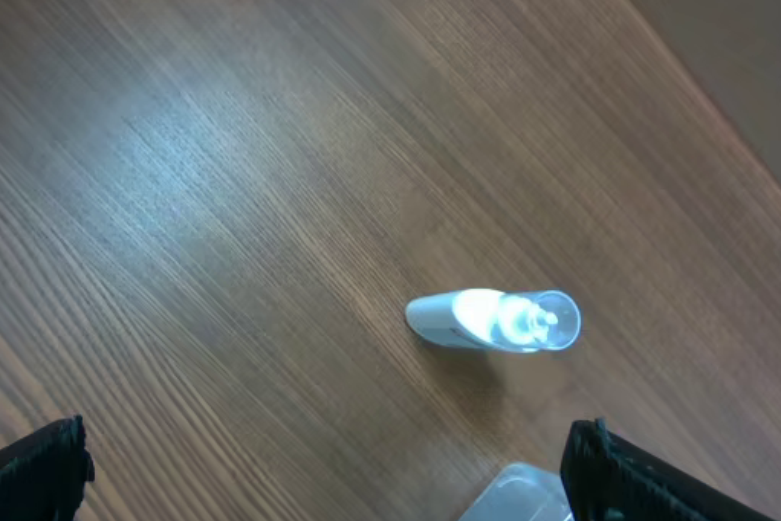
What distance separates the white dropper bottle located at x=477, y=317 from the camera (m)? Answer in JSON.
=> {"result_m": 0.28}
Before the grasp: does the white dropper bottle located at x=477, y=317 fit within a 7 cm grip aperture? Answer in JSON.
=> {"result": true}
